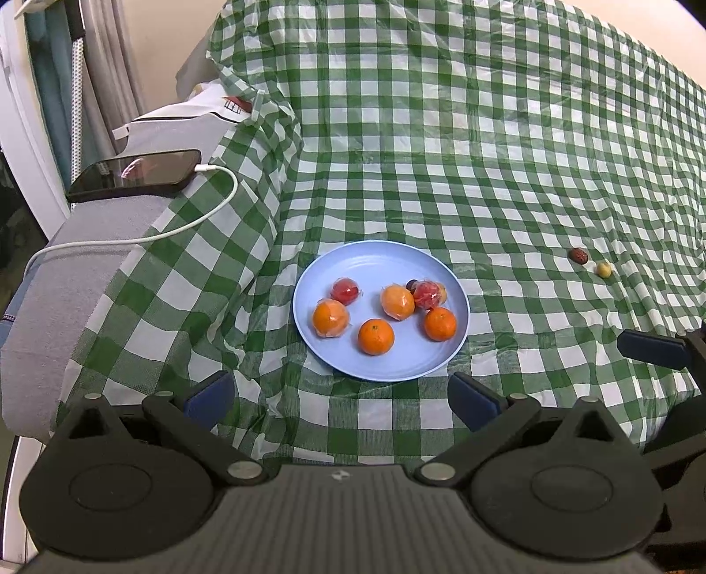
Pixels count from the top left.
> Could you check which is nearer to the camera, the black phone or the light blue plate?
The black phone.
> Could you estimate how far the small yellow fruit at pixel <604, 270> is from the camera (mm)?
407 millimetres.
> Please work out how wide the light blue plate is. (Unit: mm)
198 millimetres.
